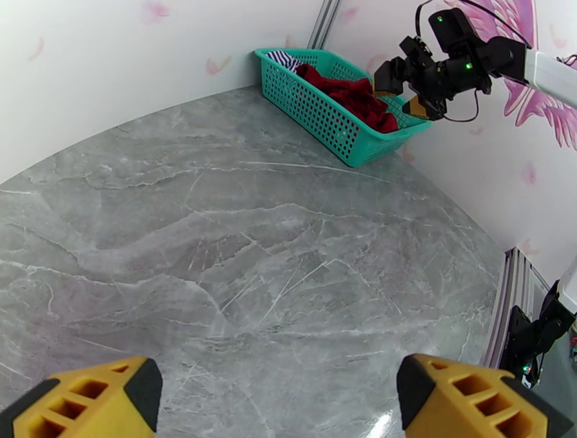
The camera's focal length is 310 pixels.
Input: Please report the distance between the lens and the point at (206, 168).
(a) 12.7 cm
(b) 23.7 cm
(c) 44.3 cm
(d) 82.9 cm
Output: c
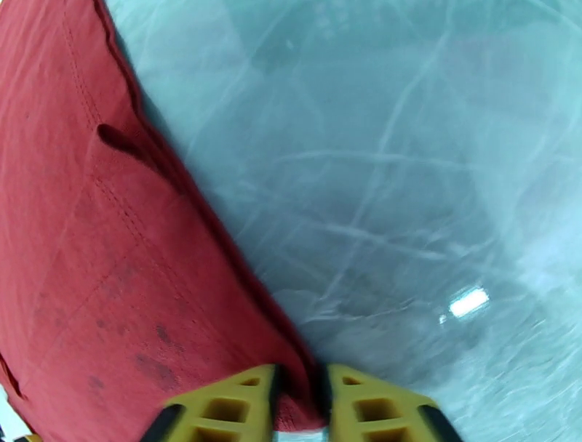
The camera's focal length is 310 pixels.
Input: Please report the distance between the lens and the point at (189, 217).
(a) 8.8 cm
(b) 16.0 cm
Output: a
